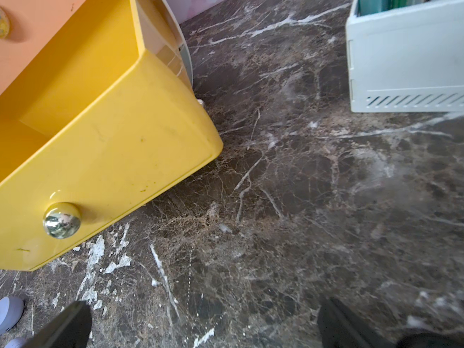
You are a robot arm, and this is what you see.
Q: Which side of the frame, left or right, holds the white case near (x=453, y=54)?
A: right
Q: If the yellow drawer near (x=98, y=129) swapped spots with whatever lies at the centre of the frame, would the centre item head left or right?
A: left
